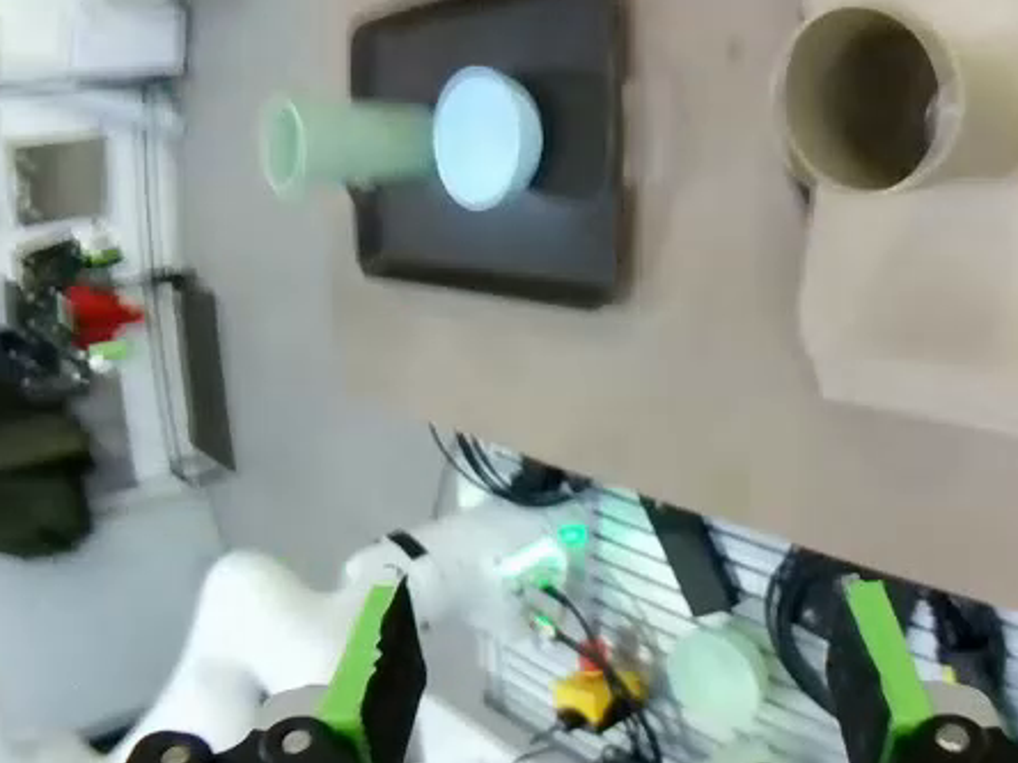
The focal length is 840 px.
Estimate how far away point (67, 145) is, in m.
3.298
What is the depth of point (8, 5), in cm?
286.9
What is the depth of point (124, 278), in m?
3.664
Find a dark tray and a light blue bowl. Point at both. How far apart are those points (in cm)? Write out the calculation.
Dark tray: pixel (544, 28), depth ≈ 66.4 cm
Light blue bowl: pixel (489, 124), depth ≈ 65.6 cm
Offset across the image ≈ 9.9 cm
Depth offset = 66.4 - 65.6 = 0.8 cm
Straight-line distance = √(offset across the image² + depth offset²) = √(9.9² + 0.8²) = 9.9 cm
